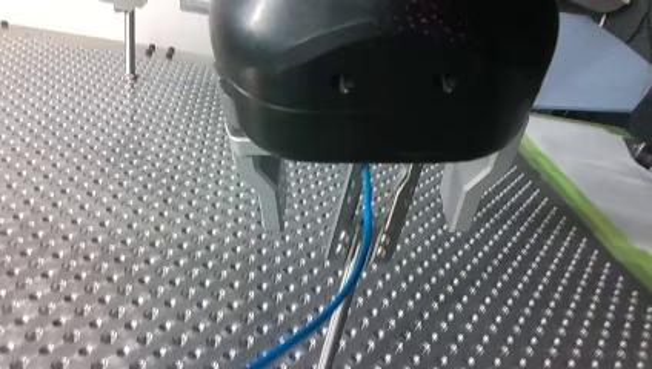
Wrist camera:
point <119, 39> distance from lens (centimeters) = 76.4
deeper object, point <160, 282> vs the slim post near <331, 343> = point <160, 282>
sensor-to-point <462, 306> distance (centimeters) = 36.4
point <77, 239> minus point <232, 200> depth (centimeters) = -8.4
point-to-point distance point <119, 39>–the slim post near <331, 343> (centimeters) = 71.0
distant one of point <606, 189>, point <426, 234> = point <606, 189>
